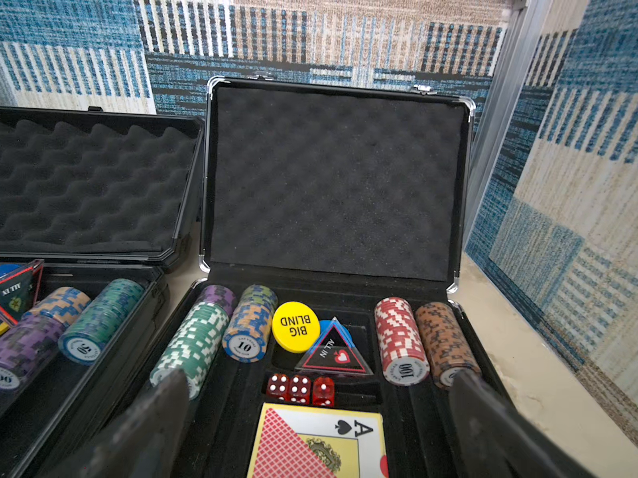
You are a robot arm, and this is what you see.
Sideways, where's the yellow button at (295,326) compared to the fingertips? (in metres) 0.028 left
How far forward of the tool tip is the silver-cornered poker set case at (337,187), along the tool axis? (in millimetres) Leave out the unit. 248
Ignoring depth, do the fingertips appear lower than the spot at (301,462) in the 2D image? no
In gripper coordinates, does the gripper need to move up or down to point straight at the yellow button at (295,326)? down
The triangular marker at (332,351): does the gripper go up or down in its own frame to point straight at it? down
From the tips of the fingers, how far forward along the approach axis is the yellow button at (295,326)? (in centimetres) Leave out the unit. 13.9
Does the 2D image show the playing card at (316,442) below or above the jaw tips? below
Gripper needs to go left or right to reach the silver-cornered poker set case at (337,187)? right
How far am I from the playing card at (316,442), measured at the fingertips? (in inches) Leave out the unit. 5.0
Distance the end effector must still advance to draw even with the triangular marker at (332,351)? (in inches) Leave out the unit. 4.7
